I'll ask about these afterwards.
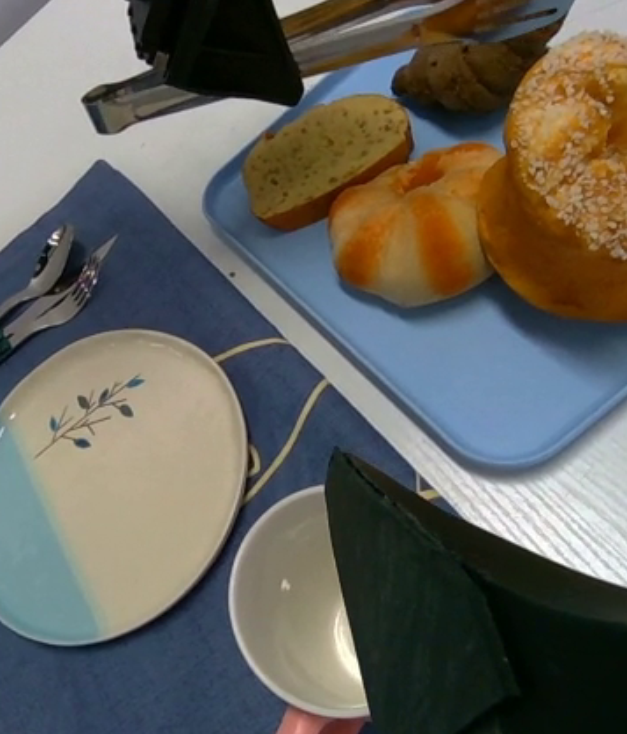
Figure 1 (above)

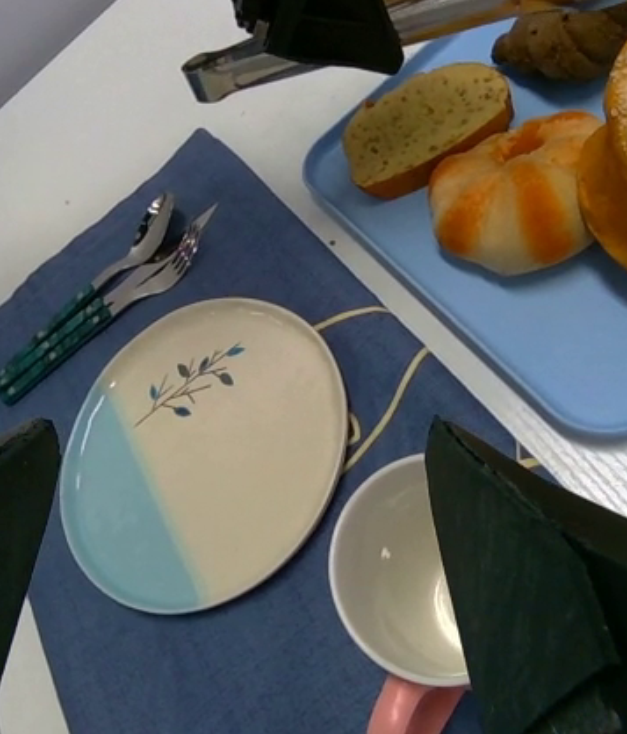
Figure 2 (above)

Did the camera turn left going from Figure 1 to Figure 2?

Yes.

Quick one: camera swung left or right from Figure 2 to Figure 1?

Right.

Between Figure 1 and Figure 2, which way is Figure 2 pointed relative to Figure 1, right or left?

Left.

